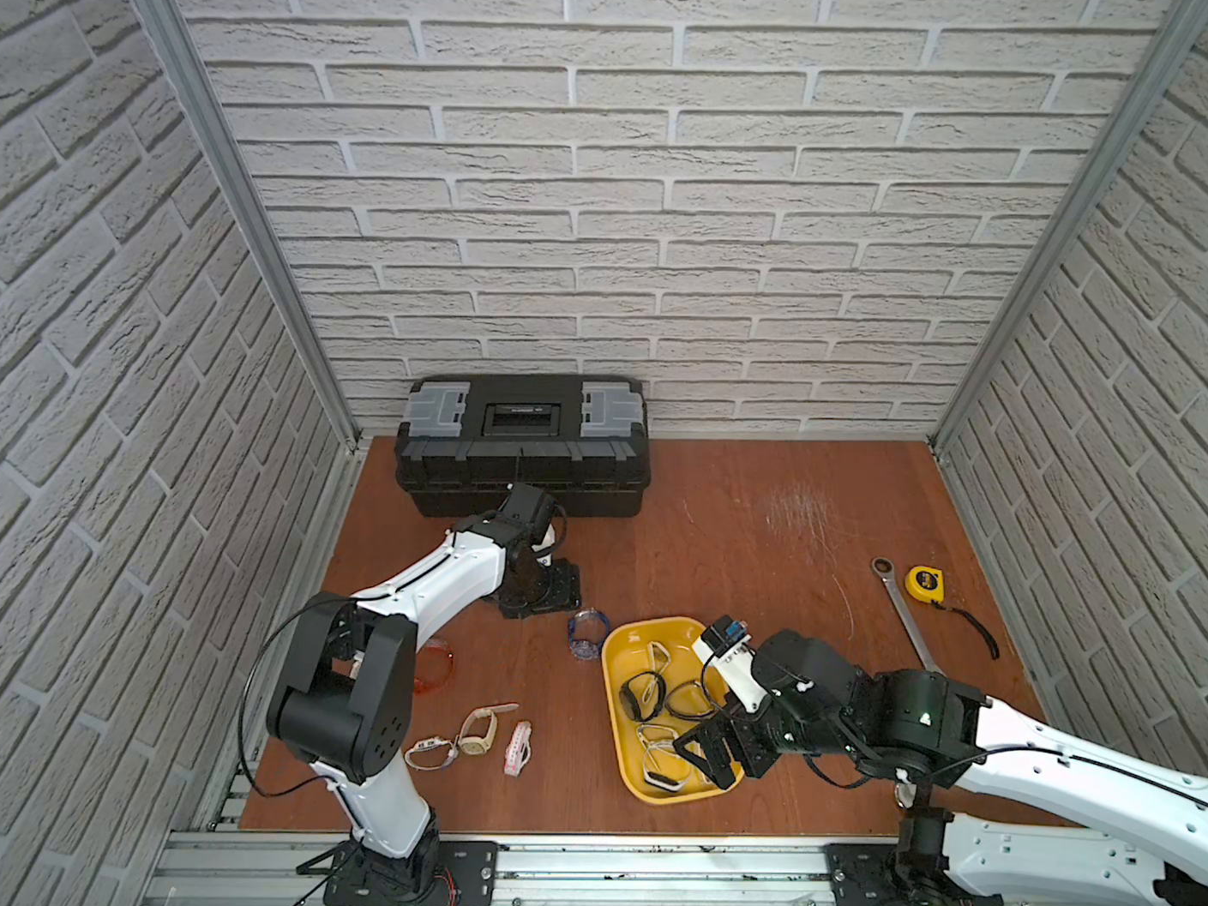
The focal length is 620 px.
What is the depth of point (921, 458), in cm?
121.4
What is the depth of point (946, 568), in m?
1.04
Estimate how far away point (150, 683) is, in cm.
73.8
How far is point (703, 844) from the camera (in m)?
0.79
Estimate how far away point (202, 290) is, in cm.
82.4
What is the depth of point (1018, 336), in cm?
104.2
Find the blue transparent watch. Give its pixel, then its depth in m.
(587, 626), 0.971 m
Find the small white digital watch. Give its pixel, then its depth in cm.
(430, 742), 83.3 cm
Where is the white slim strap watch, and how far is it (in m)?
(660, 658), 0.911 m
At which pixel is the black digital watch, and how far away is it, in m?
(641, 694), 0.886 m
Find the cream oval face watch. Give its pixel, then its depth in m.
(652, 778), 0.814 m
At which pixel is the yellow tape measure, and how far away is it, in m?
(926, 585), 0.996 m
